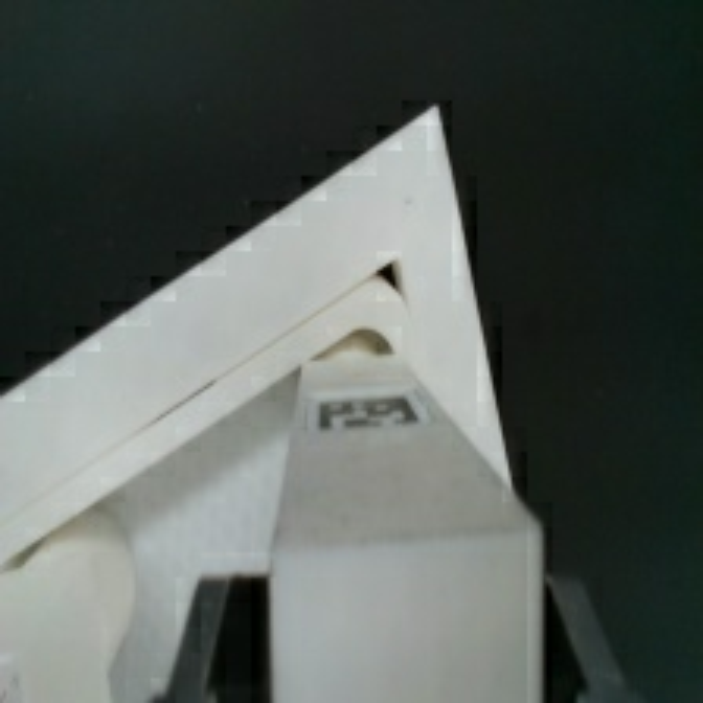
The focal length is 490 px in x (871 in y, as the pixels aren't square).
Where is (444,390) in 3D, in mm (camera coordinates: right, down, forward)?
(29, 8, 161)

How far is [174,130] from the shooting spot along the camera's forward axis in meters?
0.175

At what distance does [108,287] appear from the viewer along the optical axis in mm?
178

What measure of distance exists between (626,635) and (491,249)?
0.104 metres

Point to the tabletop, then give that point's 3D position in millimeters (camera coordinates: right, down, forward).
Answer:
(359, 309), at (1, -7, 158)

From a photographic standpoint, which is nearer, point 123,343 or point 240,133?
point 123,343

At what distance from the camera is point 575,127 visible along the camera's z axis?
0.182 m

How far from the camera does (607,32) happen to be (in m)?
0.180

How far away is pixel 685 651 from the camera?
0.660 ft

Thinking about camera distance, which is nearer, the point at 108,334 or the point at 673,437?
the point at 108,334

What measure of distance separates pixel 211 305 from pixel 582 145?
13.6cm

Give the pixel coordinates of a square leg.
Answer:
(393, 519)

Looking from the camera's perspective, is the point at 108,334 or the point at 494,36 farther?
the point at 494,36

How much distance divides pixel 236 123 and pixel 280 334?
0.050 m

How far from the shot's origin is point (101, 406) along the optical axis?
156mm

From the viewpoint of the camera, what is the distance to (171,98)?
0.174 metres

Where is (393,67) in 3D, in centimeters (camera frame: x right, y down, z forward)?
(1.3, -5.6, 17.7)

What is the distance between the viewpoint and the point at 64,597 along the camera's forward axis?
0.142 metres

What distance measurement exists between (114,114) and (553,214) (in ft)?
0.522
